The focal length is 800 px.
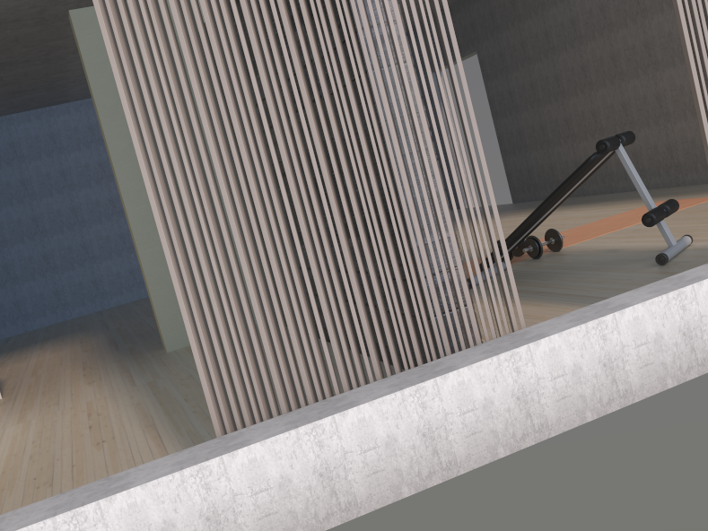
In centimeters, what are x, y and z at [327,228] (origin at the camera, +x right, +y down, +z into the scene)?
(-13, -19, 407)

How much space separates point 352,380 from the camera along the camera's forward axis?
99.3 inches

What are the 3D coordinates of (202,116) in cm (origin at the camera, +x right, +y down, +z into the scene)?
(-45, -44, 235)

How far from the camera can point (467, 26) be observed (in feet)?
34.1

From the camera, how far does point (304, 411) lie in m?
2.40

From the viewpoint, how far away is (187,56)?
7.64ft

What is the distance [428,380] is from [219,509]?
2.30ft

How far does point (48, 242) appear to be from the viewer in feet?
34.2

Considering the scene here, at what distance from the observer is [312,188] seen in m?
2.46

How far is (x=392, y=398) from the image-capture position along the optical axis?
2.35 meters

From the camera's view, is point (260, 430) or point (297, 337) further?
point (297, 337)

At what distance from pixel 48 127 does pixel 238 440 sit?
30.2 ft

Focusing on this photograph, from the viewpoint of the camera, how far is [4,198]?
1024 centimetres

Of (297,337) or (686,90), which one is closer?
(297,337)

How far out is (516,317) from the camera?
4064 millimetres

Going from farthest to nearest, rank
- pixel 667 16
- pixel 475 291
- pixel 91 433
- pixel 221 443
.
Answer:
pixel 667 16, pixel 91 433, pixel 475 291, pixel 221 443

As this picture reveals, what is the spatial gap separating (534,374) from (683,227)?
3.40 m

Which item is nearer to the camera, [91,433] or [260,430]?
[260,430]

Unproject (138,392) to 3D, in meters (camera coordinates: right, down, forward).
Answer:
(-1.25, 0.74, 4.64)

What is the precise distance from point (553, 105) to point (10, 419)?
6762 millimetres

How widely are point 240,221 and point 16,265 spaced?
29.0 ft

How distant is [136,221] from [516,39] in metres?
5.66

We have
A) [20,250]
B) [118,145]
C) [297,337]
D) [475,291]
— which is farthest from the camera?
[20,250]
